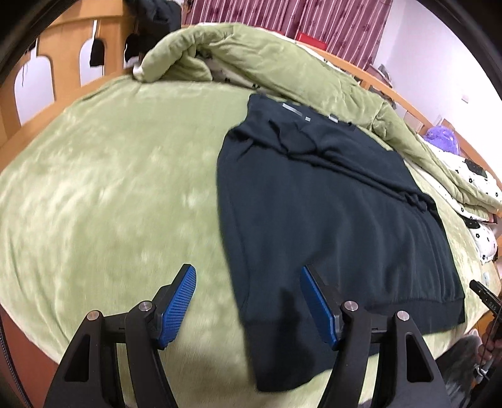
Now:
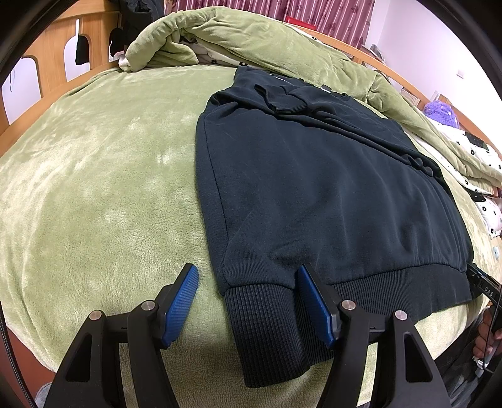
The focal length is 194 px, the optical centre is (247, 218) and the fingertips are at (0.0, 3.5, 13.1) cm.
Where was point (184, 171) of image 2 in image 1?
[210, 217]
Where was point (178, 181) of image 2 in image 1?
[205, 227]
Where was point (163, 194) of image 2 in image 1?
[193, 240]
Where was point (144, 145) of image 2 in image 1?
[169, 183]
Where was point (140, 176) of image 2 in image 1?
[170, 220]
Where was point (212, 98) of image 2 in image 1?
[229, 133]
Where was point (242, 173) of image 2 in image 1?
[259, 223]
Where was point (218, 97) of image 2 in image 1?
[235, 133]
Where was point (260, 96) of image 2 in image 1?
[274, 133]
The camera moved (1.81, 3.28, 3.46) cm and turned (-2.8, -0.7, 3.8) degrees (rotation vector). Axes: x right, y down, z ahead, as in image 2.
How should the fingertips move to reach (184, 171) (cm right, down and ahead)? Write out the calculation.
Match in image 1: (210, 217)
Lens distortion: too large to triangulate
Depth ≈ 15.6 cm
Right of the camera ≈ -5.4 cm
Down from the camera ≈ -4.1 cm
Offset = (right, down, depth) − fingertips = (-5.4, -4.1, 15.6) − (0.0, 3.5, 13.1) = (-5.4, -7.6, 2.5) cm
Between the fingers? no
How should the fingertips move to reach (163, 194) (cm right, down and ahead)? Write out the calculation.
Match in image 1: (193, 240)
Lens distortion: small
Corrected for the turn = (193, 240) rotated by (2.8, 0.7, -3.8) degrees = (197, 234)
Parallax in y = 234 − 194 = 40 px
Pixels from centre = 234 − 218 = 16 px
Depth = (focal length × move down − pixels from centre × move ahead) ÷ parallax = (194 × 3.28 − 16 × 3.46) ÷ 40 = (636.32 − 55.36) ÷ 40 = 580.96 ÷ 40 = 14.5 cm
Right of the camera ≈ -6.8 cm
Down from the camera ≈ -1.9 cm
Offset = (right, down, depth) − fingertips = (-6.8, -1.9, 14.5) − (0.0, 3.5, 13.1) = (-6.8, -5.4, 1.4) cm
Between the fingers? no
